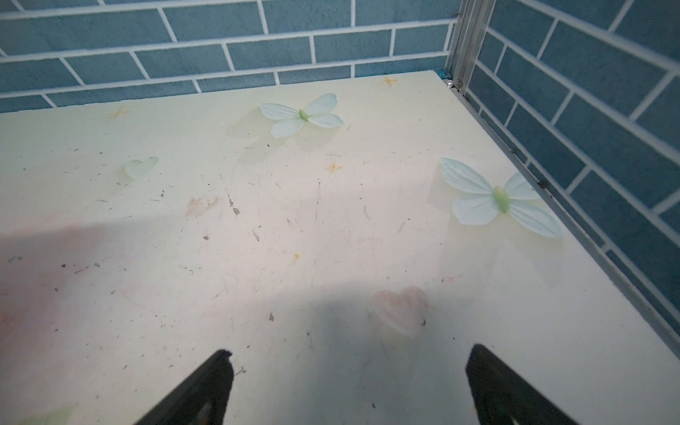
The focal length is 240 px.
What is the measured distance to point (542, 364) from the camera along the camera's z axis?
0.143 meters

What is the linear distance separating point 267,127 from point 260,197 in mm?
112

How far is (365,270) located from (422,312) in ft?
0.155

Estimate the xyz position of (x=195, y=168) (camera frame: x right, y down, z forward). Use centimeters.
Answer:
(-15.9, -5.3, 25.4)

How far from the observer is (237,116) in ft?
1.022

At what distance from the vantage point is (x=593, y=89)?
229 millimetres

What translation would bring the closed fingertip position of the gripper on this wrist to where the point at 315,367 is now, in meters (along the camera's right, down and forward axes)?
(-0.017, 0.032, 0.050)

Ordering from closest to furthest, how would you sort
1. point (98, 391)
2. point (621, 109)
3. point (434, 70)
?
1. point (98, 391)
2. point (621, 109)
3. point (434, 70)

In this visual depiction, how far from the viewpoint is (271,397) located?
0.444ft

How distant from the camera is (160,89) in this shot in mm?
375

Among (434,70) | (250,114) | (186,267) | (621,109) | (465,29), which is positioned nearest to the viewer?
(186,267)

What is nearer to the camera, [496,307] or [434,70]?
[496,307]

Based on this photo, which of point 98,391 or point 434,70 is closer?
point 98,391

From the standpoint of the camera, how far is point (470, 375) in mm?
89

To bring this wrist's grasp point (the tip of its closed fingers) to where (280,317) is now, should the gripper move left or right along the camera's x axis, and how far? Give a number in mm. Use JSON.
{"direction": "left", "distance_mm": 43}

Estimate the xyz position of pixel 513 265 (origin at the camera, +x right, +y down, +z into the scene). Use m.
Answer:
(0.127, 0.031, 0.181)

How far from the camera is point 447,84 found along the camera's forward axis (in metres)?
0.389

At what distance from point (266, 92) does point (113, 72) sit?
226mm

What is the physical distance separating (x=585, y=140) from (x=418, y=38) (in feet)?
0.871

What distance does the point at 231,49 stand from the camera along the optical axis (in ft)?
1.146

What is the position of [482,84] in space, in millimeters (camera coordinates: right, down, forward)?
(216, -202, 376)

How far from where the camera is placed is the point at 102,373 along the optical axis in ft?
0.466

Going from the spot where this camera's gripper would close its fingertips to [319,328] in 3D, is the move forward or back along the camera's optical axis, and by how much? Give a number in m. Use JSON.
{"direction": "forward", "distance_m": 0.062}

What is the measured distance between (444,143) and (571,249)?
0.148m

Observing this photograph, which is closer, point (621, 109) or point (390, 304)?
point (390, 304)

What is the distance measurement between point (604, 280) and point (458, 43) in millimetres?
365

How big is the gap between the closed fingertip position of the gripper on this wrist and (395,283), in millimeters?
89
